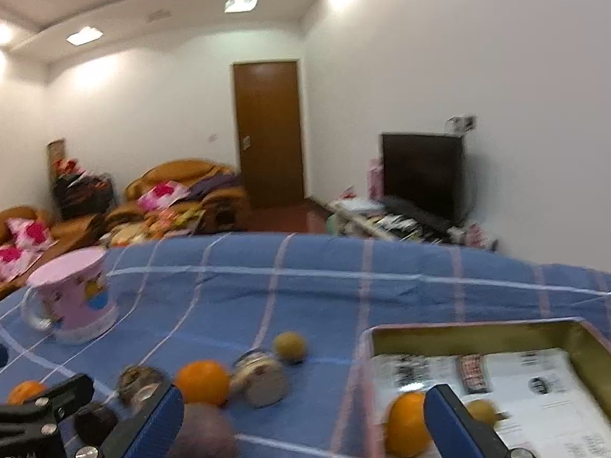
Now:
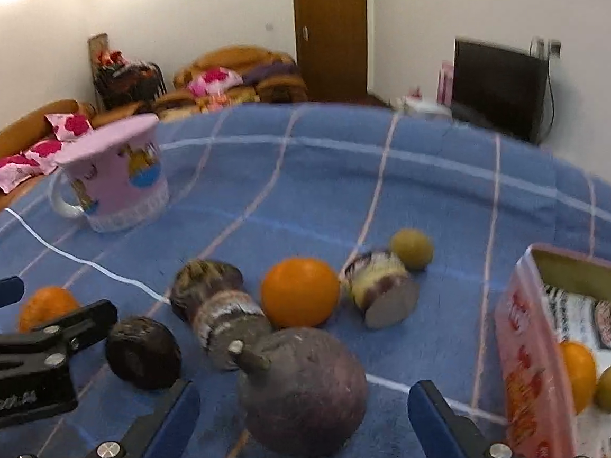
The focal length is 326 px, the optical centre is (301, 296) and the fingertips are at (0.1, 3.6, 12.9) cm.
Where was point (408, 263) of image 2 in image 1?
[286, 357]
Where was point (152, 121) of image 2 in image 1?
[102, 254]
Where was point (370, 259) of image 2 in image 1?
[247, 357]
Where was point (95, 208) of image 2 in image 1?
[60, 323]
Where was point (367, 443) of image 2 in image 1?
out of view
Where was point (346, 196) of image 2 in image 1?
[246, 311]
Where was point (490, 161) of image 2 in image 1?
[359, 264]
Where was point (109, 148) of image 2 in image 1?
[69, 278]
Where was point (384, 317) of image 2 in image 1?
[262, 397]
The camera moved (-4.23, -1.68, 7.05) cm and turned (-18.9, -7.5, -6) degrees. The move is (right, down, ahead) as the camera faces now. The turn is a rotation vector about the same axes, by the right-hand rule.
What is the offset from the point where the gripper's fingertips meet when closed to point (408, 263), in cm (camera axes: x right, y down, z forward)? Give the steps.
Same point in image 1: (286, 357)
Lens distortion: small
Corrected for the turn = (286, 357) rotated by (18.9, 7.5, 6) degrees = (328, 249)
Shift in x = 328 − 408 = -80 px
Pixels from centre = 328 − 301 = 27 px
Depth = (focal length × move right − pixels from centre × move ahead) ÷ shift = (326 × (-4.23) − 27 × 7.05) ÷ (-80) = (-1378.98 − 190.35) ÷ (-80) = -1569.33 ÷ (-80) = 19.6 cm
Right of the camera ≈ 6.7 cm
Down from the camera ≈ -2.1 cm
Offset = (right, down, depth) − fingertips = (6.7, -2.1, 19.6) − (0.1, 3.6, 12.9) = (6.6, -5.7, 6.7) cm
If I closed now, would that point be between the fingertips? no
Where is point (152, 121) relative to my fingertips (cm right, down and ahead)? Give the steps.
Same point in image 1: (102, 254)
Lens distortion: too large to triangulate
Estimated depth ≈ 22.6 cm
Right of the camera ≈ -12.7 cm
Down from the camera ≈ -14.9 cm
Offset = (right, down, depth) − fingertips = (-12.7, -14.9, 22.6) − (0.1, 3.6, 12.9) = (-12.8, -18.5, 9.7) cm
If I closed now, would that point be between the fingertips? no
